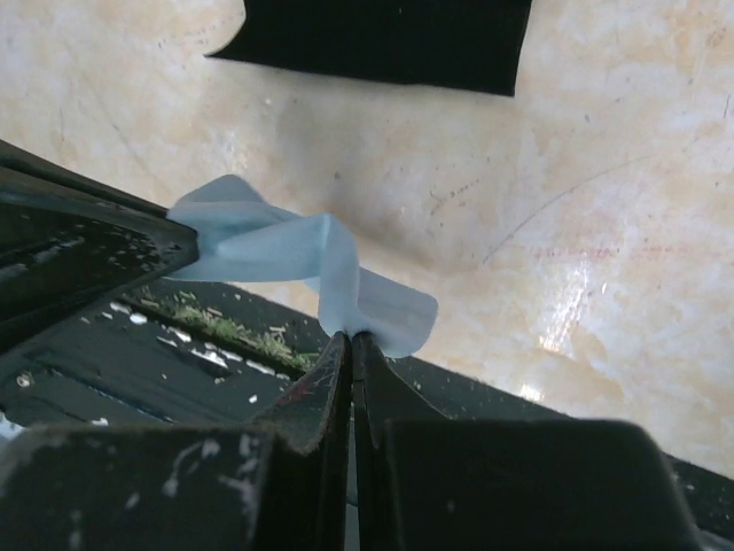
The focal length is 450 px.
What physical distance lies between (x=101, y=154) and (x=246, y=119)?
104 millimetres

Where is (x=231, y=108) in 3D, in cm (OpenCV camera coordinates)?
(-8.3, -10.4, 27.2)

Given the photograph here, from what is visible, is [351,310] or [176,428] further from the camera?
[351,310]

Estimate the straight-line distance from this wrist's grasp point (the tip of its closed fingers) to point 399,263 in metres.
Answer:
0.12

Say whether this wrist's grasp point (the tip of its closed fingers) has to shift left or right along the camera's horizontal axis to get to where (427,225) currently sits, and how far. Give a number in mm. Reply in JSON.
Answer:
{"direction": "right", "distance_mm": 38}

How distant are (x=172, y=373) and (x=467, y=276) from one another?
0.20 m

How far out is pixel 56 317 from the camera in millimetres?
128

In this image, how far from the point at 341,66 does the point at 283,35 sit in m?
0.05

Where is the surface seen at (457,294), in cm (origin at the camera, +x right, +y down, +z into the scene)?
(5.2, 0.9, 26.0)

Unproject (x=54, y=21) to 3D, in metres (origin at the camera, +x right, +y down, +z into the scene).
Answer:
(-0.202, -0.166, 0.287)

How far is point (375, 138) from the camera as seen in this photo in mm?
258

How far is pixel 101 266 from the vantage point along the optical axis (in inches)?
5.18

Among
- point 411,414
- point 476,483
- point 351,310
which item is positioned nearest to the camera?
point 476,483

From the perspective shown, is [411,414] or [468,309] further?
[468,309]

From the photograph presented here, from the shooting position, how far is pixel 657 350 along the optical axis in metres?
0.24

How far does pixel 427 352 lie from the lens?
267mm

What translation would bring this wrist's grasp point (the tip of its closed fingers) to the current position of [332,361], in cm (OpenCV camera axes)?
(-0.5, 0.1, -3.5)

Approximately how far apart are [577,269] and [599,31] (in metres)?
0.12

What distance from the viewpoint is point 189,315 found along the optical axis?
310mm

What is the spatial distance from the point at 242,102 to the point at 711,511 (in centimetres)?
36.6

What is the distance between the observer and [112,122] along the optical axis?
28.8 cm

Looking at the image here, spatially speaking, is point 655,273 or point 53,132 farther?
point 53,132

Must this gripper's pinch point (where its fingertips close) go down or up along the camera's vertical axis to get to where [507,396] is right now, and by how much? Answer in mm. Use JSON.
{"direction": "down", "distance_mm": 49}

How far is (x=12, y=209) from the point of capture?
0.11m

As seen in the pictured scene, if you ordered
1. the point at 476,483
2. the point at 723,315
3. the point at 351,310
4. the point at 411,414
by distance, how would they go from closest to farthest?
the point at 476,483, the point at 411,414, the point at 351,310, the point at 723,315

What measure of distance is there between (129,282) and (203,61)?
0.19 metres

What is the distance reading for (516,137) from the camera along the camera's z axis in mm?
244
